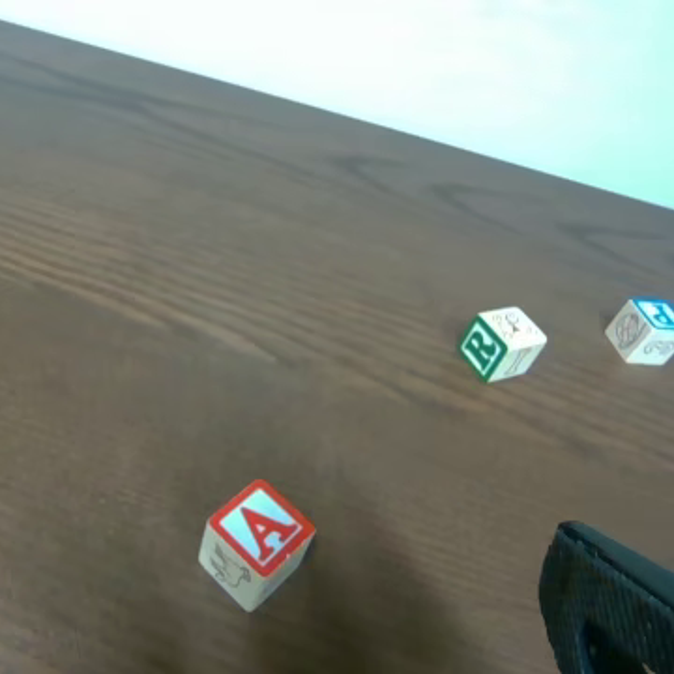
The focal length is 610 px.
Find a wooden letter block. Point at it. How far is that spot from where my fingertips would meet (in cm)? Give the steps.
Where the fingertips would meet: at (254, 553), depth ≈ 9.5 cm
Wooden letter block: at (648, 330), depth ≈ 36.4 cm
Ahead = object depth - fingertip depth = 36.4 - 9.5 = 26.9 cm
Right of the fingertips ≈ 23.5 cm
Down from the fingertips ≈ -3.9 cm
Total distance = √(ahead² + right² + down²) = √(26.9² + 23.5² + (-3.9)²) = 35.9 cm
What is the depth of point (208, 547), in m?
0.23
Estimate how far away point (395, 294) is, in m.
0.39
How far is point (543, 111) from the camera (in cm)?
55.6
